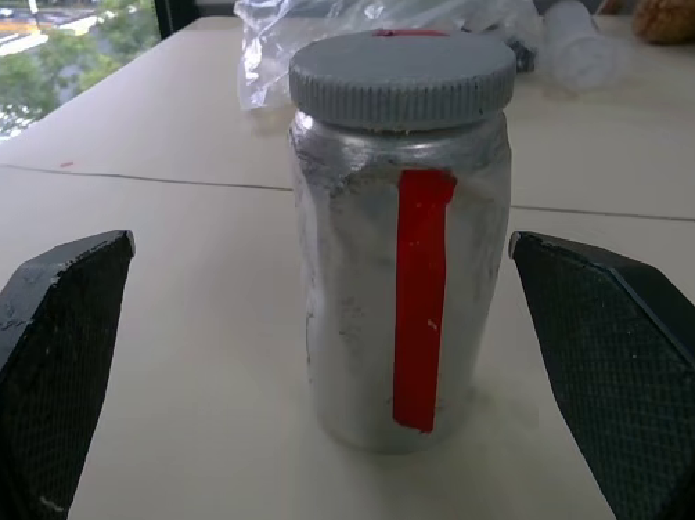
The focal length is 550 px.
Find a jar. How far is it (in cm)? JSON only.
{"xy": [400, 278], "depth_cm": 11.4}
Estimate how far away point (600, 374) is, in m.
0.073
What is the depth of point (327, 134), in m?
0.109
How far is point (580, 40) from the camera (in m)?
0.347
